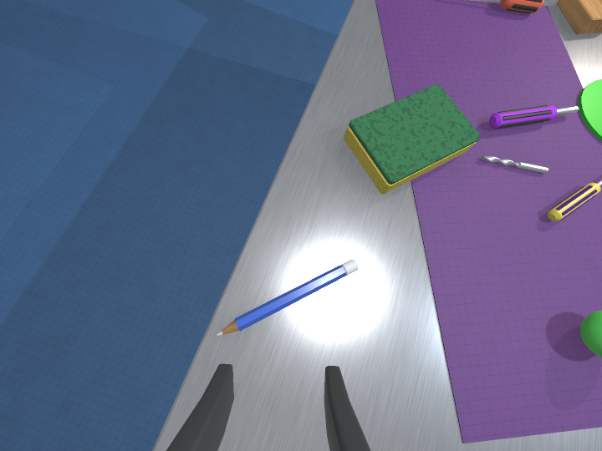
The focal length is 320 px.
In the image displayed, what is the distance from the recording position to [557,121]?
1.173 ft

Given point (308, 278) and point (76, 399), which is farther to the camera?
point (76, 399)

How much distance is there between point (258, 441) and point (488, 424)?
0.175m

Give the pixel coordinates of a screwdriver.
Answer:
(573, 201)

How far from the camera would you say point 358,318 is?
0.868ft

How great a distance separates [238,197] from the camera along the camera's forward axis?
1007mm

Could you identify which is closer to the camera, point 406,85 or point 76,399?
point 406,85

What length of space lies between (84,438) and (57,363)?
0.193 m

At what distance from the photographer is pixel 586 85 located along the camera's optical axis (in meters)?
0.383

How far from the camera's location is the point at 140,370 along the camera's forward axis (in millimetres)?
822

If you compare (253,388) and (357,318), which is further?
(357,318)

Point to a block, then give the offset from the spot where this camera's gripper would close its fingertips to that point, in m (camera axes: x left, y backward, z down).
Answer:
(583, 15), offset (-0.361, -0.241, -0.339)

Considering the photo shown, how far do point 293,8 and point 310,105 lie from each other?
123.2 centimetres

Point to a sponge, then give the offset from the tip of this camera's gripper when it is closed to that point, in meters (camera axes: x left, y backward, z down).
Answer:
[410,137], offset (-0.111, -0.137, -0.159)

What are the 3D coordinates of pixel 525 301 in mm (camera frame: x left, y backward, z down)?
(-198, -284, 67)

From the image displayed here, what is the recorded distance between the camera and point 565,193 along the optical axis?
0.327 m

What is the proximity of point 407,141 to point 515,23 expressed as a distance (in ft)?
0.887

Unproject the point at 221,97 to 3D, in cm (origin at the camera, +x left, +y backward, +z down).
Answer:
(27.9, -112.4, -44.8)

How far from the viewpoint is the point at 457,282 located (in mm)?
283

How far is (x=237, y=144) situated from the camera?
3.507ft

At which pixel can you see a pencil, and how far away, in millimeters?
[290, 297], 255 millimeters
